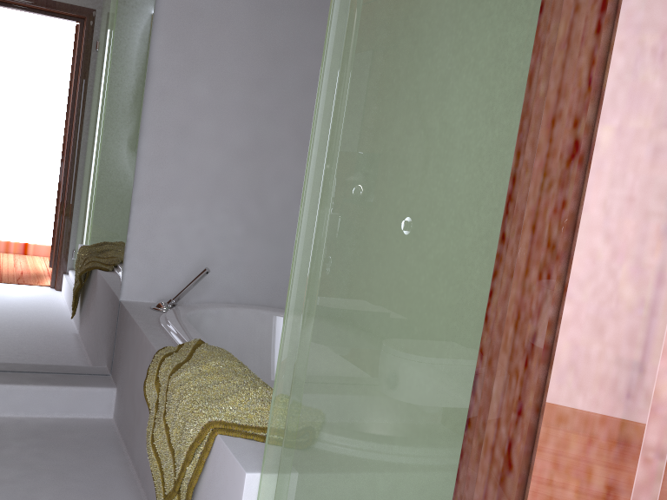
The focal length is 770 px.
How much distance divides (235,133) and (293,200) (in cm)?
40

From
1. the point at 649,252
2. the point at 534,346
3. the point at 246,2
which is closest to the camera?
the point at 649,252

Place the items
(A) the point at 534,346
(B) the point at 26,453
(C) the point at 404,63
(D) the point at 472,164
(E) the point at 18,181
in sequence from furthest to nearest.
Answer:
(E) the point at 18,181, (B) the point at 26,453, (C) the point at 404,63, (D) the point at 472,164, (A) the point at 534,346

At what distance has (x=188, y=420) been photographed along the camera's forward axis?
194 centimetres

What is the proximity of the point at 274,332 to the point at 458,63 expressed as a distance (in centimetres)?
230

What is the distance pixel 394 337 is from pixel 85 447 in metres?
1.90

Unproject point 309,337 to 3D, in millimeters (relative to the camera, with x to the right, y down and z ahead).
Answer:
(-48, 173, 1519)

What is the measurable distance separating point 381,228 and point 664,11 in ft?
2.34

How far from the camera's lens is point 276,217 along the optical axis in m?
3.43

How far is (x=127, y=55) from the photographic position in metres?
3.05

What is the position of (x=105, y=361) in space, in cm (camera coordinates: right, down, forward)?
(-96, 47, 319)

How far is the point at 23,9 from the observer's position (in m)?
2.87

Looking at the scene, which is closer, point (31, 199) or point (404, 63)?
point (404, 63)

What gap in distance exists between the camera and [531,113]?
817 millimetres

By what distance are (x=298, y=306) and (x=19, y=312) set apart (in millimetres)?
1878

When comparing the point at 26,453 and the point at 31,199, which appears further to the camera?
the point at 31,199

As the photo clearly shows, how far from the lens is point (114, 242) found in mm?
3132

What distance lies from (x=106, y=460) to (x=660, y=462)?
2.35 m

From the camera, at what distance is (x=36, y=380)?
2.99 meters

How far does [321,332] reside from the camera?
57.9 inches

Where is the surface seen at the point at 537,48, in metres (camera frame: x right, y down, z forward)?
(0.21, -0.21, 0.82)

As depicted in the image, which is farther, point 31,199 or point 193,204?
point 193,204

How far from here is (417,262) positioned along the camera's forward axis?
118 cm
